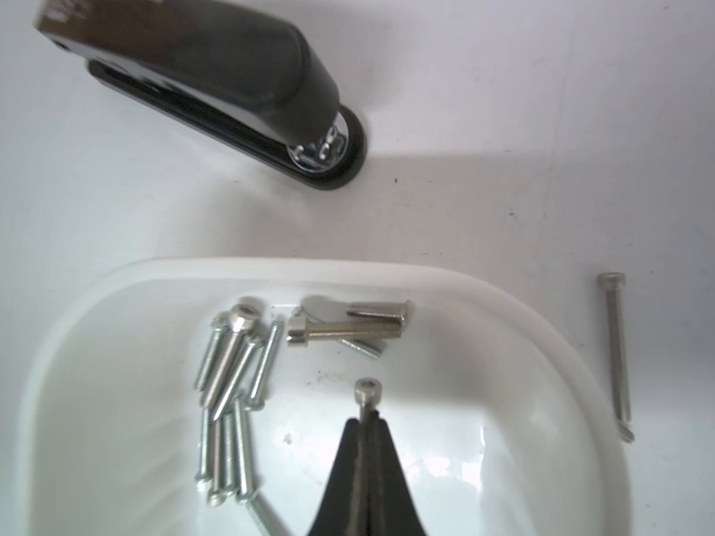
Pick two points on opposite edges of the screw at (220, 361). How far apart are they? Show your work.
True size: about 4.8 cm
Opposite edges: (200, 402), (249, 306)
Apparent size = sqrt((249 - 200)^2 + (402 - 306)^2) = 108 px
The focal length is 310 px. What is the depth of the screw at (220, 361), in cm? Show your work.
Depth = focal length * true size / apparent size = 310 * 4.8 / 108 = 13.8 cm
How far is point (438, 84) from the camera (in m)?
0.138
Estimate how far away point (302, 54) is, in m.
0.088
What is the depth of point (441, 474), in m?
0.133
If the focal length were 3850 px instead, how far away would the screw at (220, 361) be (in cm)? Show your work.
Depth = focal length * true size / apparent size = 3850 * 4.8 / 108 = 171.1 cm
